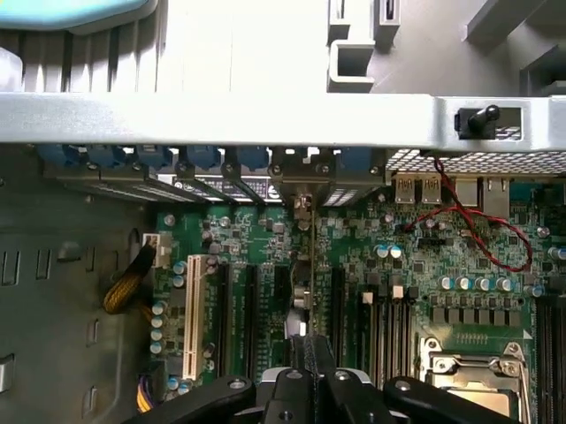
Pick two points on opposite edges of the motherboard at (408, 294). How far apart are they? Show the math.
Physical size: about 28.1 cm
Edges: (154, 280), (545, 303)
Apparent size = sqrt((545 - 154)^2 + (303 - 280)^2) = 392 px
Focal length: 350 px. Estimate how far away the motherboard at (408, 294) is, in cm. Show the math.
Distance from the camera = focal length * physical size / apparent size = 350 * 28.1 / 392 = 25.1 cm
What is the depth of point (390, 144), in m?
0.11
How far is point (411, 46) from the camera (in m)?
0.27
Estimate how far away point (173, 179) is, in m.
0.18
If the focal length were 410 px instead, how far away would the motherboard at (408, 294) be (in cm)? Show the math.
Distance from the camera = focal length * physical size / apparent size = 410 * 28.1 / 392 = 29.4 cm
